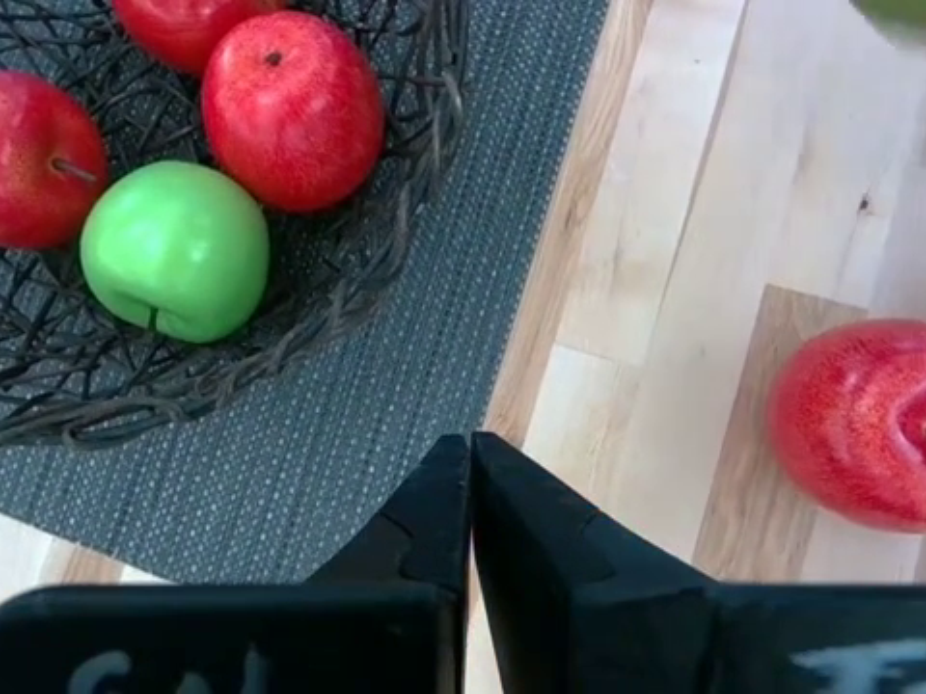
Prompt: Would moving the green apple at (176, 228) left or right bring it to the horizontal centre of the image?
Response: right

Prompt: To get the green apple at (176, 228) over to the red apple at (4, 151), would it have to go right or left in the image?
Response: left

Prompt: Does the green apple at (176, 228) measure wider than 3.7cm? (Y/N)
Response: Y

